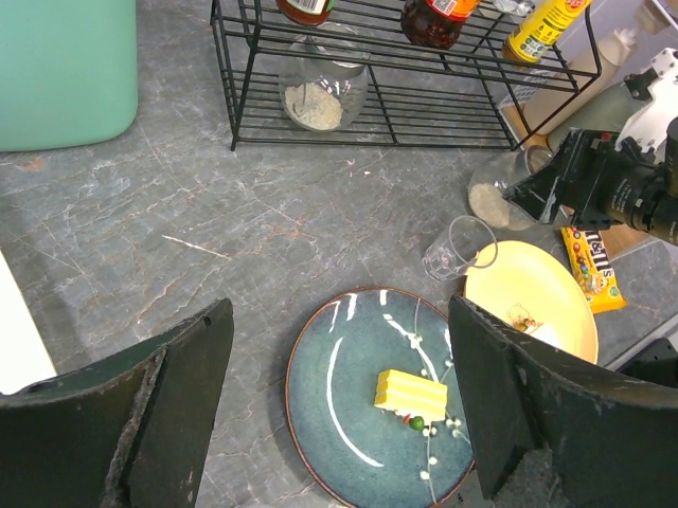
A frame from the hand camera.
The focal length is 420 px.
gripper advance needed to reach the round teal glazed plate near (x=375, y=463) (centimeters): 2
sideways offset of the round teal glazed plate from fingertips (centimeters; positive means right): 3
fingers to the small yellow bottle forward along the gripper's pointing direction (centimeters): 39
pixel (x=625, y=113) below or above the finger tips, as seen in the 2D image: above
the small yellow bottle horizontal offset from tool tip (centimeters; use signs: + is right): 22
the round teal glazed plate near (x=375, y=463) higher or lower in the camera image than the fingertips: lower
